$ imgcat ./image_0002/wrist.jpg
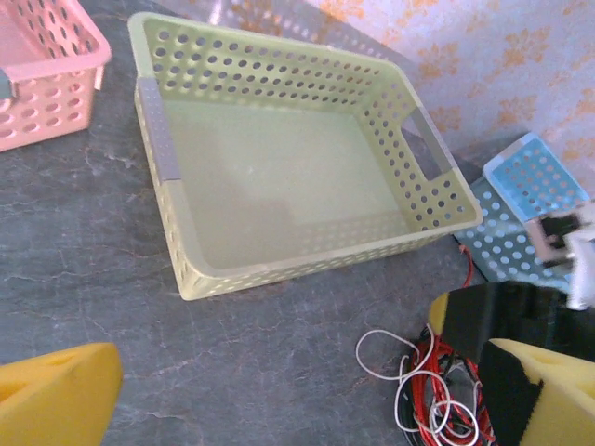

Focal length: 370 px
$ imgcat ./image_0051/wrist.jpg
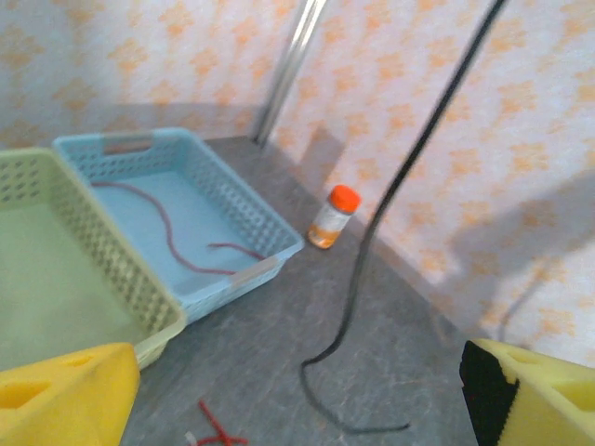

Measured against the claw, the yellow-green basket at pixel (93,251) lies left.
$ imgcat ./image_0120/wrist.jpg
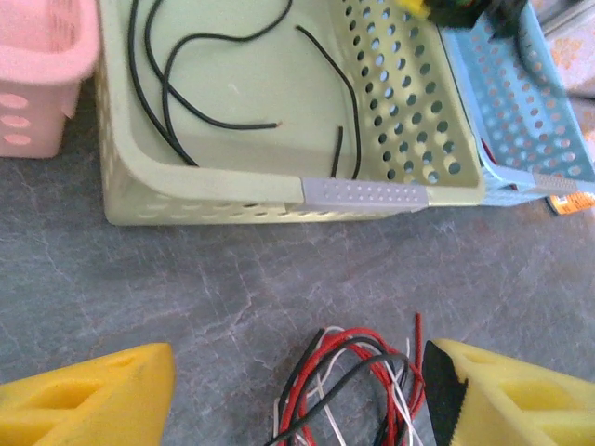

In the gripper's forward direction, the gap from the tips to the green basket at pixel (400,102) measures 20.9 cm.
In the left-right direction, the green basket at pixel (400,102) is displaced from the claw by 7.4 cm to the right.
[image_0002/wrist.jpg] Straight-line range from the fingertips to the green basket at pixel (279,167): 28.8 cm.
